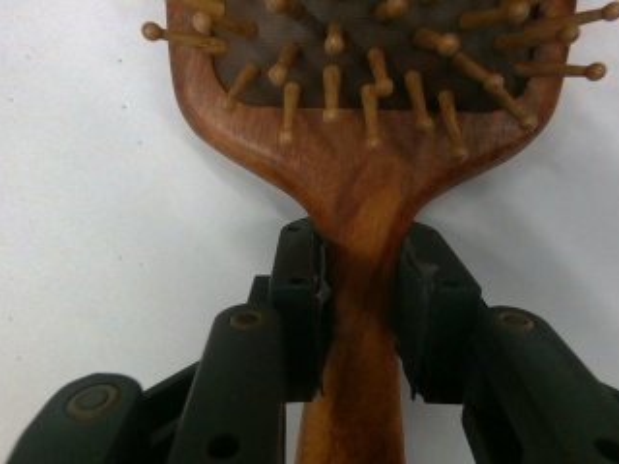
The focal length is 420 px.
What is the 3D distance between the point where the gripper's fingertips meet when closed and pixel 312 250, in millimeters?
36

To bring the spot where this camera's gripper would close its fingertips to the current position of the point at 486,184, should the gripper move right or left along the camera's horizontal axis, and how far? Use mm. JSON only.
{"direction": "right", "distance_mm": 34}

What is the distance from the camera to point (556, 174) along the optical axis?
0.105 m

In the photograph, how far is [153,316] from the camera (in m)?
0.108

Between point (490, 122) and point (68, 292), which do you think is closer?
point (490, 122)

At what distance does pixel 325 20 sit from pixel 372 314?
0.053 meters

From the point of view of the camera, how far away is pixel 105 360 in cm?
11.0

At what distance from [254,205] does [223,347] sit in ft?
0.159

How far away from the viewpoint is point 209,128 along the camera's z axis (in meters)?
0.075

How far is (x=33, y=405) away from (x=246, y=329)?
8.5 centimetres

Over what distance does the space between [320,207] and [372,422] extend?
4.4 cm

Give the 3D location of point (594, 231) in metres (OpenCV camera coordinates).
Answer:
(0.074, 0.000, 0.108)

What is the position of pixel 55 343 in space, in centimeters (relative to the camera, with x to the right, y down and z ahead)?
(-6.6, 2.9, 10.9)

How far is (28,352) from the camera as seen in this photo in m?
0.109

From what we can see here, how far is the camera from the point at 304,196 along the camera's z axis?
7.8 cm

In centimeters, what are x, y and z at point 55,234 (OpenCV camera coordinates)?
(-6.3, 0.1, 10.4)

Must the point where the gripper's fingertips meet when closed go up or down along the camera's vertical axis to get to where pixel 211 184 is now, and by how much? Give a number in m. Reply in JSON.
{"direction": "up", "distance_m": 0.020}

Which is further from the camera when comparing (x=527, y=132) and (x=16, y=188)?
(x=16, y=188)

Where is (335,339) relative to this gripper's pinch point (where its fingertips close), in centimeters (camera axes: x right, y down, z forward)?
(-0.5, 1.3, -3.0)

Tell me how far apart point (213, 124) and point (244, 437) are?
51 millimetres

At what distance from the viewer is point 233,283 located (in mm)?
107

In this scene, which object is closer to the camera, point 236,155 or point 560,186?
point 236,155

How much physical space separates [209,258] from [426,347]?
0.059 metres

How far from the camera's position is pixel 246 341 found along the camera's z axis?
0.205 feet

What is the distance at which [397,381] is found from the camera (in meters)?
0.086
